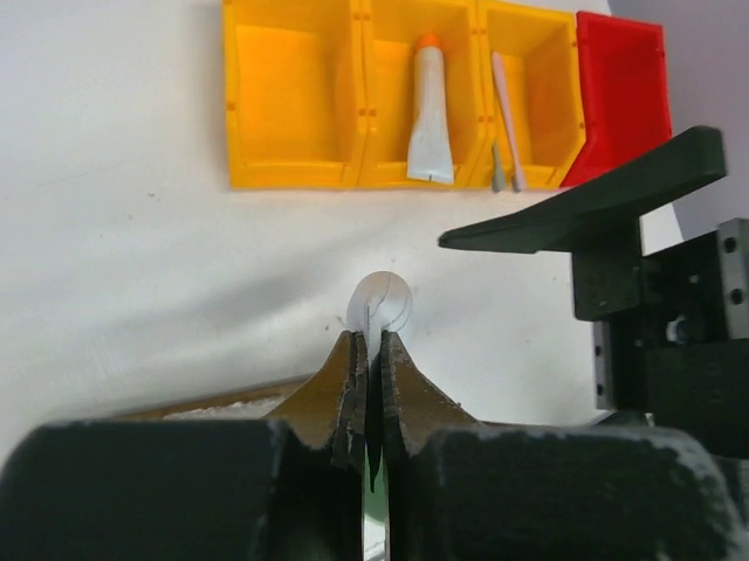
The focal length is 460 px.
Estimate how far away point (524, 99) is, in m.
0.549
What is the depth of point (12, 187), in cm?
39.0
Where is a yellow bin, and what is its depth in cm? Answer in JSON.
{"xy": [293, 52], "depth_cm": 46.5}
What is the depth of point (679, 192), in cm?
17.9
